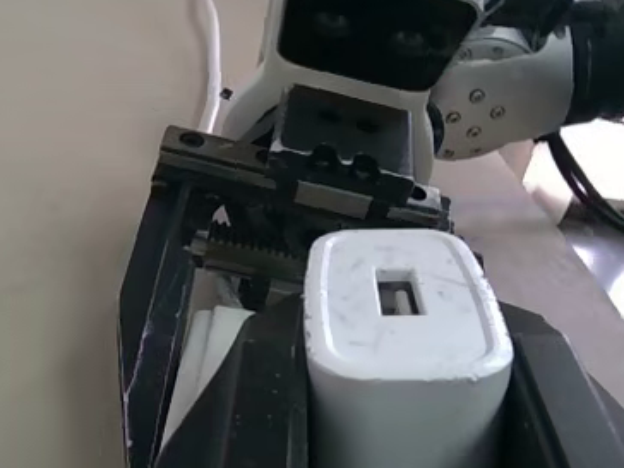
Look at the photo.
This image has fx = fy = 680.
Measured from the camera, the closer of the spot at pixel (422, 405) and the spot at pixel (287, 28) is the spot at pixel (422, 405).
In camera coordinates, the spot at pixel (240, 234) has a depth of 7.1in.
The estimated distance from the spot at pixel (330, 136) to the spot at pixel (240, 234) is 1.5in.
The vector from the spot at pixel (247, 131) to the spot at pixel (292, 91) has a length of 0.9in.
